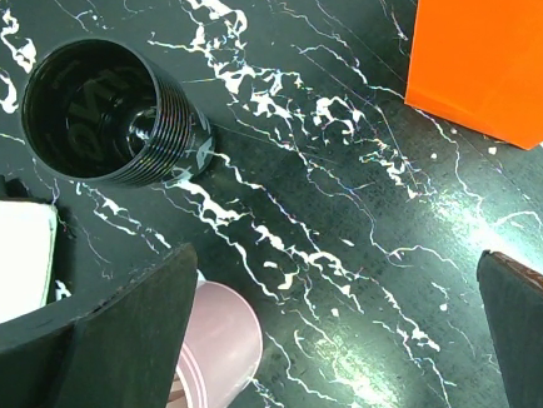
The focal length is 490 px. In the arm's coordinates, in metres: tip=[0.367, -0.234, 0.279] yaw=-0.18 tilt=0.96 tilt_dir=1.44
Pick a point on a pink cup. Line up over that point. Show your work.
Pink cup: pixel (223, 344)
Going straight down, the gripper lands at: (364, 250)
Error right in the image ≈ -0.094 m
Error up in the image ≈ -0.065 m
Image right, in the arm's axes = (cos(yaw), sin(yaw)) = (cos(-0.18), sin(-0.18)) = (0.984, -0.179)
Image up, in the arm's axes = (-sin(yaw), cos(yaw)) = (0.179, 0.984)
Move = error right × image right + error up × image up = -0.094 × (0.984, -0.179) + (-0.065) × (0.179, 0.984) = (-0.104, -0.047) m
New position = tip + move = (0.367, -0.234) + (-0.104, -0.047) = (0.263, -0.281) m
Distance to move = √((-0.104)² + (-0.047)²) = 0.114 m
Lined up before the move (within 0.02 m)? 0.114 ≥ 0.02, so no
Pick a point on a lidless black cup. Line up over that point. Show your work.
Lidless black cup: pixel (109, 118)
Going straight down, the gripper lands at: (364, 250)
Error right in the image ≈ -0.188 m
Error up in the image ≈ 0.097 m
Image right, in the arm's axes = (cos(yaw), sin(yaw)) = (cos(-0.18), sin(-0.18)) = (0.984, -0.179)
Image up, in the arm's axes = (-sin(yaw), cos(yaw)) = (0.179, 0.984)
Move = error right × image right + error up × image up = -0.188 × (0.984, -0.179) + 0.097 × (0.179, 0.984) = (-0.168, 0.129) m
New position = tip + move = (0.367, -0.234) + (-0.168, 0.129) = (0.199, -0.105) m
Distance to move = √((-0.168)² + 0.129²) = 0.212 m
Lined up before the move (within 0.02 m)? 0.212 ≥ 0.02, so no
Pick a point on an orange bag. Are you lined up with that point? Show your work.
Orange bag: pixel (537, 31)
Going straight down, the gripper lands at: (364, 250)
Error right in the image ≈ 0.078 m
Error up in the image ≈ 0.095 m
Image right, in the arm's axes = (cos(yaw), sin(yaw)) = (cos(-0.18), sin(-0.18)) = (0.984, -0.179)
Image up, in the arm's axes = (-sin(yaw), cos(yaw)) = (0.179, 0.984)
Move = error right × image right + error up × image up = 0.078 × (0.984, -0.179) + 0.095 × (0.179, 0.984) = (0.094, 0.080) m
New position = tip + move = (0.367, -0.234) + (0.094, 0.080) = (0.461, -0.154) m
Distance to move = √(0.094² + 0.080²) = 0.123 m
Lined up (within 0.02 m)? 0.123 ≥ 0.02, so no
